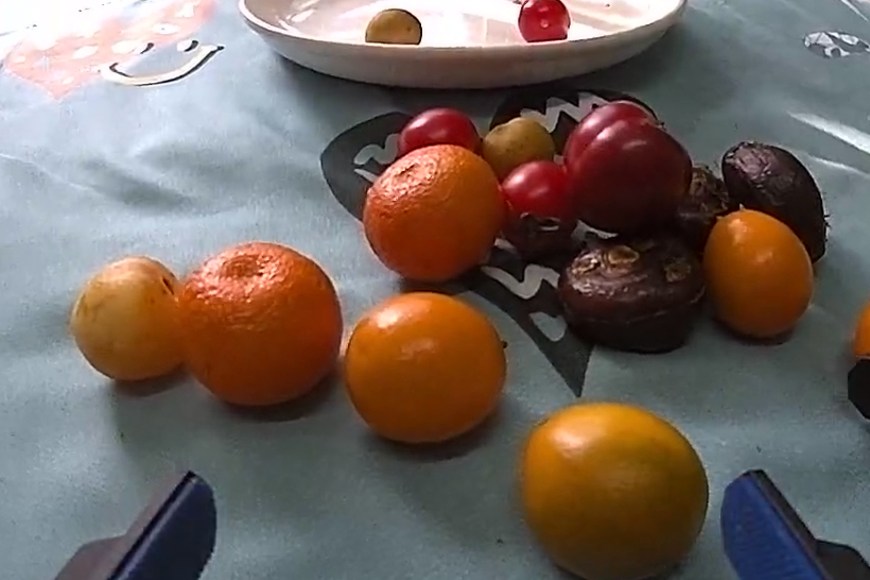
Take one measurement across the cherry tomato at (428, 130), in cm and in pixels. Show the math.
True size ≈ 2.9 cm
Endpoints: (401, 132), (477, 129)
Size in the image = √((477 − 401)² + (132 − 129)²) = 76 px
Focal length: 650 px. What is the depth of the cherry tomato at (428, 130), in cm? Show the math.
Distance = focal length × true size / size in the image = 650 × 2.9 / 76 = 24.8 cm
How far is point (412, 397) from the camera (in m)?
0.150
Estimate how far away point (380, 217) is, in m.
0.194
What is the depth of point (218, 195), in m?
0.246
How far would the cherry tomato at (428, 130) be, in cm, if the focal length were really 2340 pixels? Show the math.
Distance = focal length × true size / size in the image = 2340 × 2.9 / 76 = 89.3 cm
